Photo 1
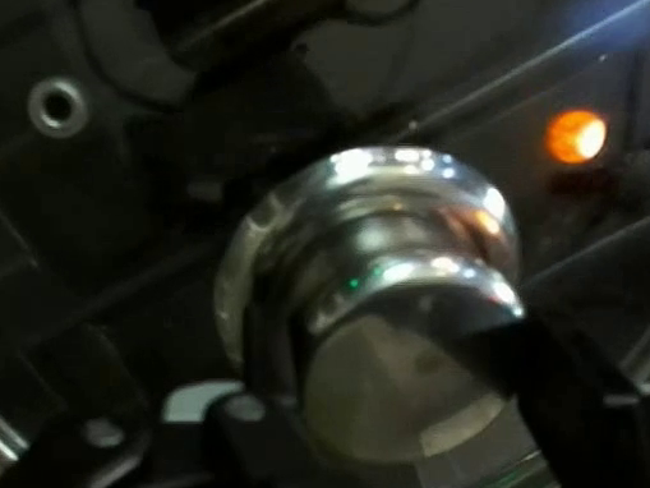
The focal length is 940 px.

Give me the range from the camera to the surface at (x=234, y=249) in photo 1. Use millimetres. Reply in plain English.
Somewhere near 177 mm.
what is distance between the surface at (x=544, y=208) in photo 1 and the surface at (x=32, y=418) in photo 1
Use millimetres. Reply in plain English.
approx 129 mm
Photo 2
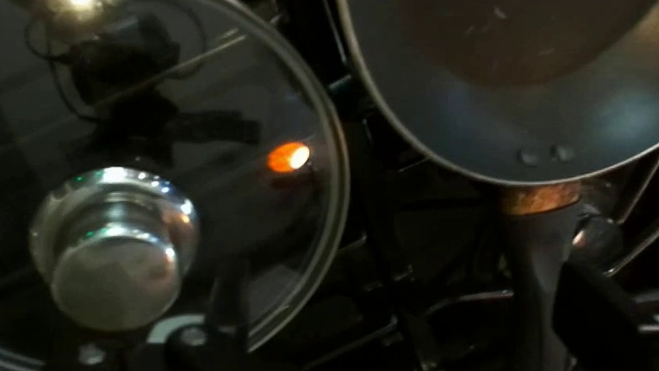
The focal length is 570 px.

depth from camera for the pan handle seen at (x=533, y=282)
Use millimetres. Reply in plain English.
I'd say 262 mm.
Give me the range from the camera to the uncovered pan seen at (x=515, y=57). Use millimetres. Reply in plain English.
Looks like 255 mm.
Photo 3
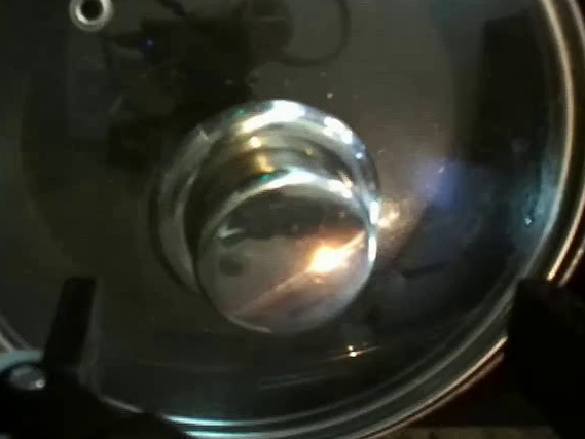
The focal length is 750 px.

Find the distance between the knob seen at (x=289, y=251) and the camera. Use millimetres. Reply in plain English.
Around 190 mm.
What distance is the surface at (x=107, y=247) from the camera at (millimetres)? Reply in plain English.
Depth: 224 mm.
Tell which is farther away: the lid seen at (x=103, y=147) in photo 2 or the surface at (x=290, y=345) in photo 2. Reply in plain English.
Probably the surface at (x=290, y=345) in photo 2.
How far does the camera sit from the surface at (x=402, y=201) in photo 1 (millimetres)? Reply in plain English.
172 mm, roughly.
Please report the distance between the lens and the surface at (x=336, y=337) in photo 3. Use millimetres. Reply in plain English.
Maybe 256 mm.
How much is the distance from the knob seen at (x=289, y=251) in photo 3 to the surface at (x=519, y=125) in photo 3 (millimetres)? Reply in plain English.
Looks like 85 mm.
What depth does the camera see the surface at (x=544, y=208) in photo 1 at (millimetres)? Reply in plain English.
Depth: 225 mm.
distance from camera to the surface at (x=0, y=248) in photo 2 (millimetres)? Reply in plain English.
Around 230 mm.
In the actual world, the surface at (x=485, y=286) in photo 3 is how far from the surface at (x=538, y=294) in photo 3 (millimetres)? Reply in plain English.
approx 95 mm
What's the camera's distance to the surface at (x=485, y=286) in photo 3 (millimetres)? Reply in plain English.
Maybe 252 mm.
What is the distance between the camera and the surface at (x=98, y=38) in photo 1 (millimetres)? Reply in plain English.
Approximately 177 mm.
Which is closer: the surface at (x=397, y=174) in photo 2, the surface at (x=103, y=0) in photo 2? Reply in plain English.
The surface at (x=103, y=0) in photo 2 is closer to the camera.
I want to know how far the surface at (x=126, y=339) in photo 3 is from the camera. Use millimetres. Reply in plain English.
Estimated at 239 mm.
